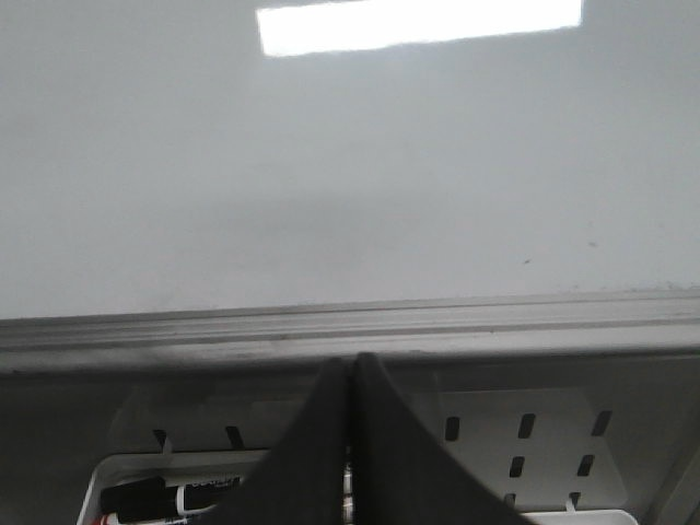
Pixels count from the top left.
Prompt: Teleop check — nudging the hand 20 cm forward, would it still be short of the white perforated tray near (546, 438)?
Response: Nope

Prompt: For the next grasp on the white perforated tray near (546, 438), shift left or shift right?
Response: Right

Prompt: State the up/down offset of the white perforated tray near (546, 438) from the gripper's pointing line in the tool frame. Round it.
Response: Down: 10 cm

